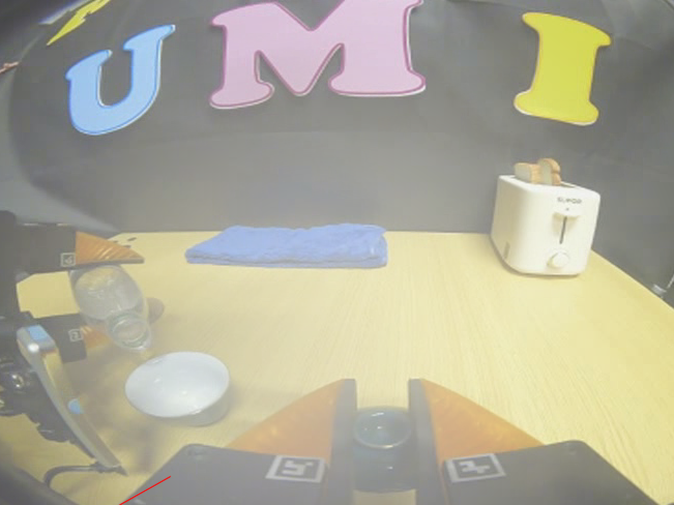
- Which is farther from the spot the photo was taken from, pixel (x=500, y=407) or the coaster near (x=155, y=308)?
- The coaster near (x=155, y=308).
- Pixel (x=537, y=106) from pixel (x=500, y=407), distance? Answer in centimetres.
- Approximately 53.5 cm.
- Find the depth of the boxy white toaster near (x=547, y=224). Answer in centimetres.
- Approximately 34.9 cm.
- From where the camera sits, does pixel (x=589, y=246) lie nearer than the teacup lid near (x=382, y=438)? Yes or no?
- No.
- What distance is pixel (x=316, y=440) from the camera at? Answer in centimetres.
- Approximately 8.4 cm.
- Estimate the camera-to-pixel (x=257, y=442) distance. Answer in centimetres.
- Approximately 8.1 cm.
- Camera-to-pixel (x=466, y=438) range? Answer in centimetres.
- Approximately 7.8 cm.
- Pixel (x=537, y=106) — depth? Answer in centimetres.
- Approximately 39.9 cm.
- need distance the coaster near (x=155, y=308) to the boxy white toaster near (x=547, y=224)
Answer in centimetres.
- Approximately 53.7 cm.
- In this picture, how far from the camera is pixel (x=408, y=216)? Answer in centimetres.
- Approximately 58.0 cm.
